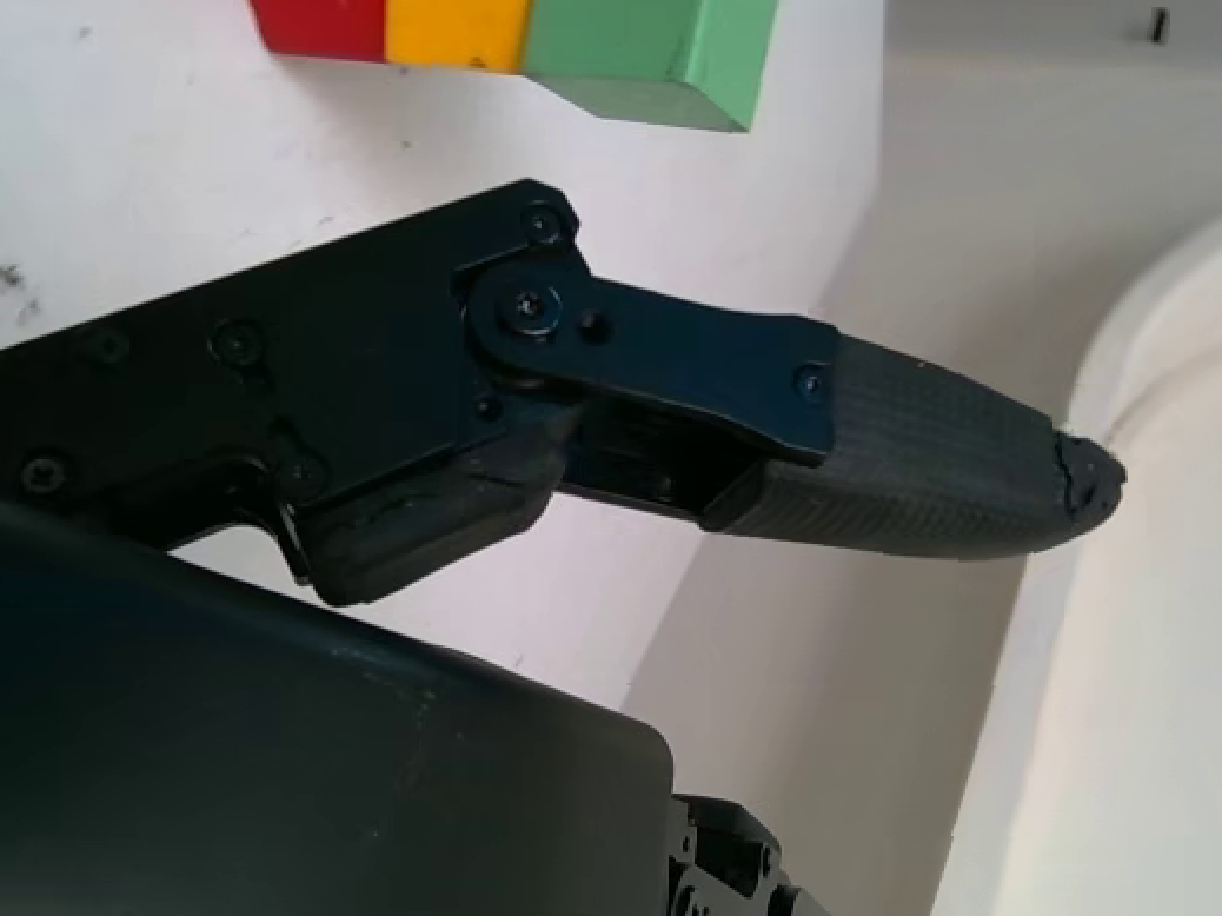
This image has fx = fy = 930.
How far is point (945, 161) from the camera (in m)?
1.001
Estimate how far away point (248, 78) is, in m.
0.280
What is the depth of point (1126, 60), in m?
1.026
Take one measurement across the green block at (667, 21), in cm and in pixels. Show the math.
Physical size ≈ 6.0 cm
Edges: (532, 7), (768, 33)
Apparent size = √((768 - 532)² + (33 - 7)²) = 237 px
